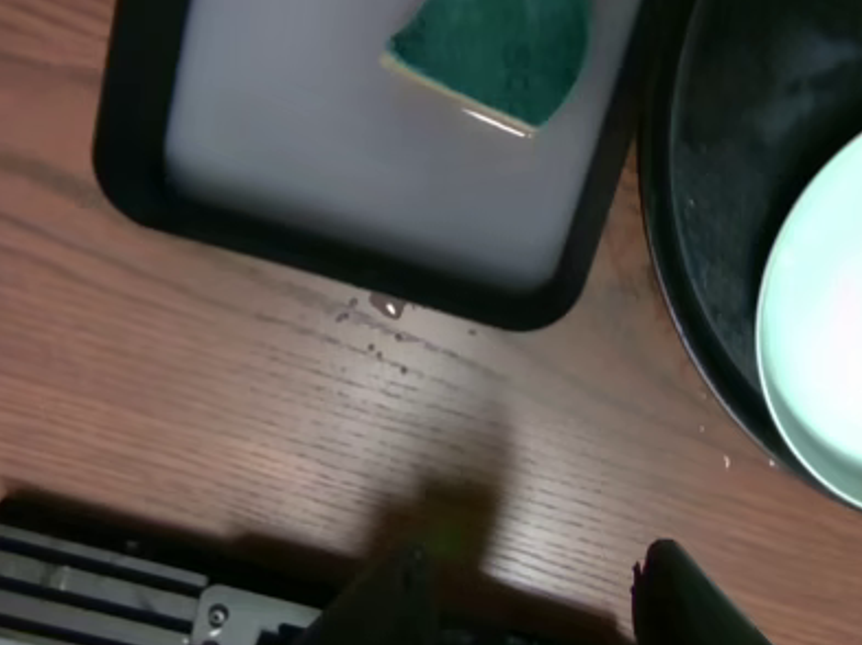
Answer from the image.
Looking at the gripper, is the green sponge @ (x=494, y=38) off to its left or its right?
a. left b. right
a. left
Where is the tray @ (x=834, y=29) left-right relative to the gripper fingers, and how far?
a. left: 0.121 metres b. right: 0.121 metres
b. right: 0.121 metres
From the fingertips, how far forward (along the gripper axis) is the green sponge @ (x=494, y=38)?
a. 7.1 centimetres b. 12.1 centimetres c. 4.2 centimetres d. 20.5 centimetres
d. 20.5 centimetres
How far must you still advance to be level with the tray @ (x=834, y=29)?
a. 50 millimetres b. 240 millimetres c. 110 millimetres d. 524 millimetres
b. 240 millimetres
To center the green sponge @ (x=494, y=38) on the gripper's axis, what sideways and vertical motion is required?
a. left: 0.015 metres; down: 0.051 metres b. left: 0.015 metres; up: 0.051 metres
b. left: 0.015 metres; up: 0.051 metres
